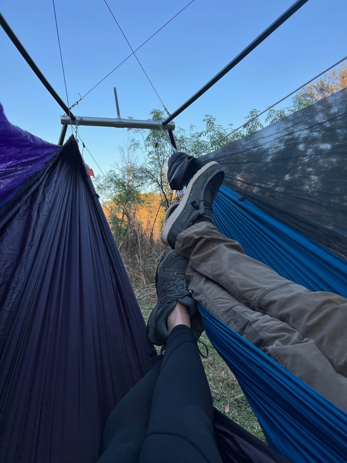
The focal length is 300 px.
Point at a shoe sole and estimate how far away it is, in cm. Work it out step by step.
Position in the image: (156, 309)
Edge pixels: (152, 341), (163, 259)
Span in the image = √((163 − 152)² + (341 − 259)²) = 83 px
True span ≈ 21.8 cm
Distance = focal length × true span / span in the image = 300 × 21.8 / 83 = 78.8 cm
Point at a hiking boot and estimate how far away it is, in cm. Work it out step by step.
Position in the image: (169, 295)
Edge pixels: (157, 344), (178, 253)
Span in the image = √((178 − 157)² + (344 − 253)²) = 93 px
True span ≈ 24.3 cm
Distance = focal length × true span / span in the image = 300 × 24.3 / 93 = 78.4 cm
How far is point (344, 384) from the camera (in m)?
0.431
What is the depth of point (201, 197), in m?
0.914
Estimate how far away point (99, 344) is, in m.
0.704
